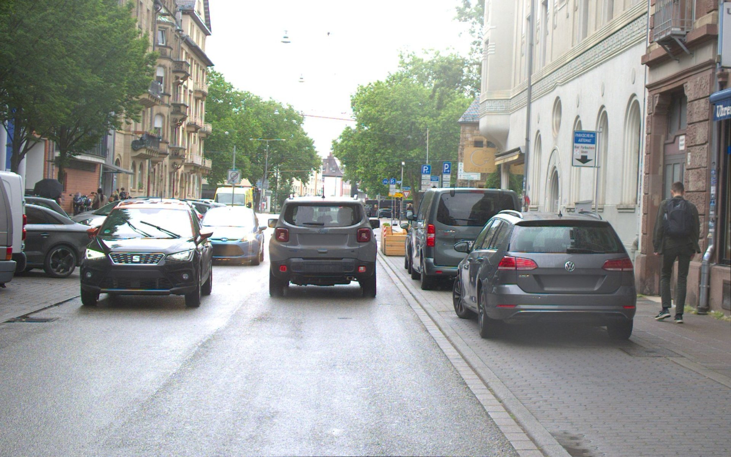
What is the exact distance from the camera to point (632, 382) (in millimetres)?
11514

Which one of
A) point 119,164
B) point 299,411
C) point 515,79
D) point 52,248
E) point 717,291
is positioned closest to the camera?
point 299,411

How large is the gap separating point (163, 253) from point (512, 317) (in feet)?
20.9

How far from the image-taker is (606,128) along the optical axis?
28.7 m

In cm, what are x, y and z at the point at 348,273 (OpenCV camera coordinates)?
(-23, 78, 2078)

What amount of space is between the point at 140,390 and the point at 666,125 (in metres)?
14.3

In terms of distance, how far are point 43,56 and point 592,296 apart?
24330 mm

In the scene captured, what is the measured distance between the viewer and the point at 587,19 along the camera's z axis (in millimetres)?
31939

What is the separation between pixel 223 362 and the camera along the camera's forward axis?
1271 centimetres

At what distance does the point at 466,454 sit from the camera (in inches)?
322

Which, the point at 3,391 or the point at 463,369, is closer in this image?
the point at 3,391

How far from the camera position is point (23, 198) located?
20789 millimetres

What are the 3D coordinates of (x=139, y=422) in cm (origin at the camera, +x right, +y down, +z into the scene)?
(-156, 137, 908)

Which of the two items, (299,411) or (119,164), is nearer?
(299,411)

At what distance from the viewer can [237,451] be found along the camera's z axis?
8032 millimetres

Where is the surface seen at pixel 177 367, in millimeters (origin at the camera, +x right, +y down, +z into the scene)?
(-1727, 1329, 12177)

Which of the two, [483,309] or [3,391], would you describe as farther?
[483,309]

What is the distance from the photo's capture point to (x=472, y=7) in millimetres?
59735

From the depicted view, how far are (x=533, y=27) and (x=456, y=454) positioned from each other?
1352 inches

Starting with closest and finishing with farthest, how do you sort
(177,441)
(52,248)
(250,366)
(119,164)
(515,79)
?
(177,441) < (250,366) < (52,248) < (515,79) < (119,164)

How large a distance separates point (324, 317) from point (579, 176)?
15.5 meters

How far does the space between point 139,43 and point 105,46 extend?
4.64 m

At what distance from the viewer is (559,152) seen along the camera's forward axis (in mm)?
35153
